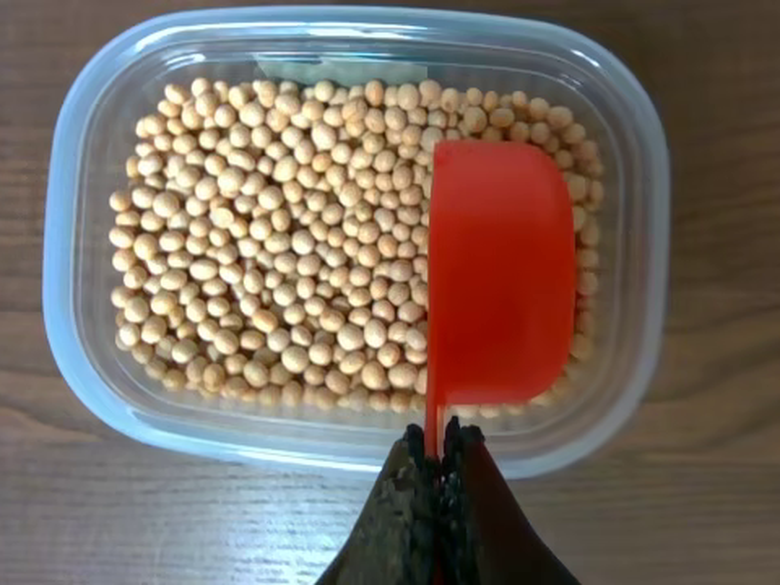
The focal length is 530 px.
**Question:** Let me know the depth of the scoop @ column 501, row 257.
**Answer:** around 9.8 cm

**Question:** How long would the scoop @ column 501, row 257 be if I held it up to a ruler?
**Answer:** around 5.4 cm

